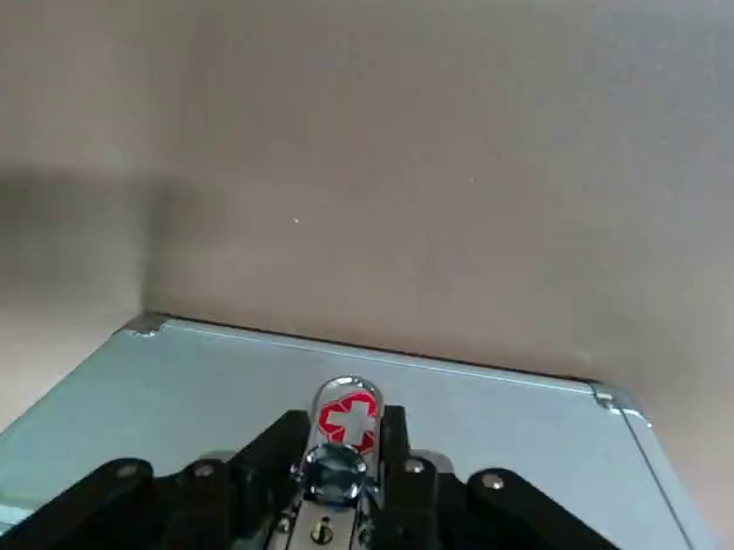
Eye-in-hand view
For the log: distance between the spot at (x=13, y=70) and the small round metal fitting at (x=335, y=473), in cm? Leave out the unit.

20.6

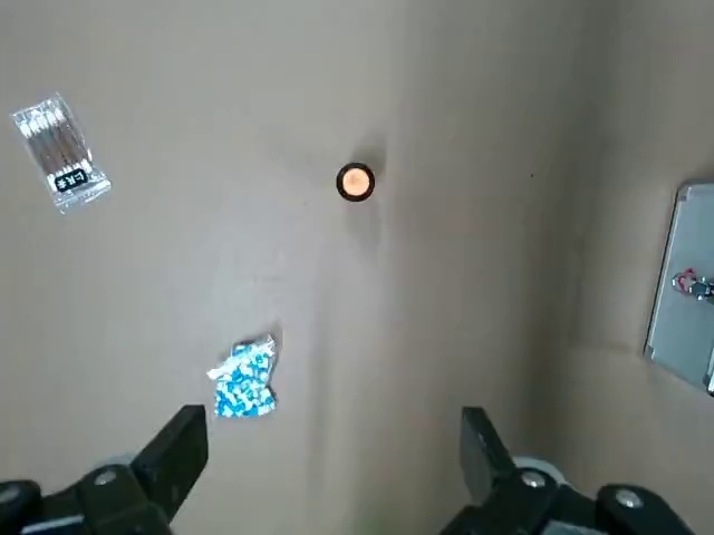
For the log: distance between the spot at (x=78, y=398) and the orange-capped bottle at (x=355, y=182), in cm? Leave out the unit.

49.9

